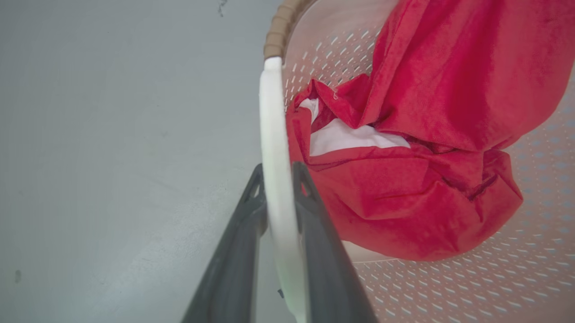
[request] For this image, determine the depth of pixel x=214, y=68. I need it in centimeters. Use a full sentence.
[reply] Pixel x=214, y=68 is at a depth of 30 cm.
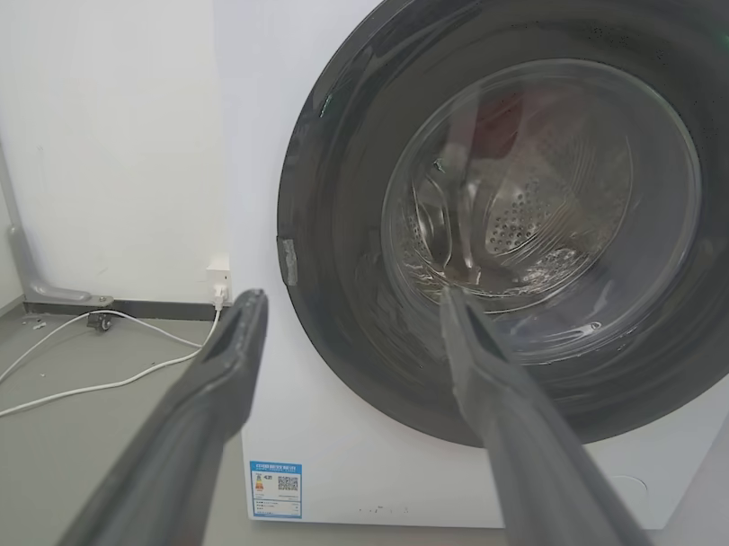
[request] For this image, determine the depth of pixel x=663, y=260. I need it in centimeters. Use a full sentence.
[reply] Pixel x=663, y=260 is at a depth of 44 cm.
